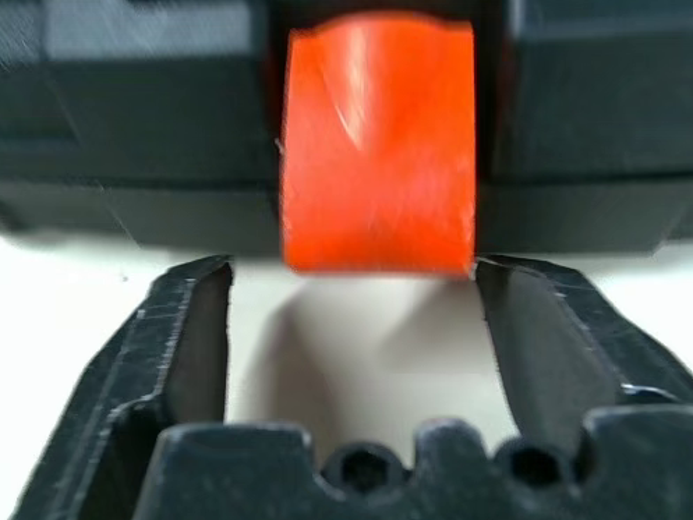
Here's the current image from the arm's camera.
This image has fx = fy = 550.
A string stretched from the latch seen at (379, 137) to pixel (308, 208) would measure 0.014 metres.
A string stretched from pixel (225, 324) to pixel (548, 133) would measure 0.065 metres.
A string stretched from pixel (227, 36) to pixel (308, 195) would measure 0.028 metres.
